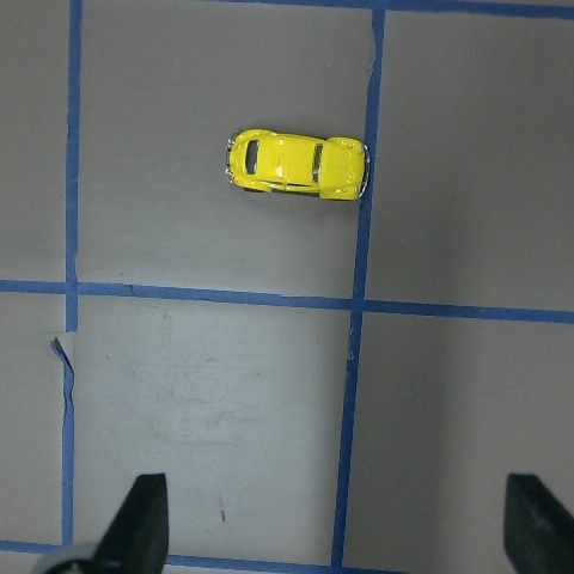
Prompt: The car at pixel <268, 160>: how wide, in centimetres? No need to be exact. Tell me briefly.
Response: A gripper closing on the car at pixel <268, 160> needs an opening of about 4 centimetres.

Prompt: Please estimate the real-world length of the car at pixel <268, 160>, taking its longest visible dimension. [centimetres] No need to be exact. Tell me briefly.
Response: The longest measurement of the car at pixel <268, 160> is around 11 centimetres.

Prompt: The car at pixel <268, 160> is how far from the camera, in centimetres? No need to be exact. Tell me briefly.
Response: From where the picture was taken, the car at pixel <268, 160> is about 42 centimetres away.

